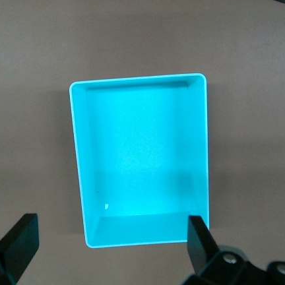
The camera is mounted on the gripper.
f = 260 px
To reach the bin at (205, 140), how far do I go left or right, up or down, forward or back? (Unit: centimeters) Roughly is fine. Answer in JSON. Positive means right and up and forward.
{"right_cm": 15, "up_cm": 0, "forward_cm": 30}
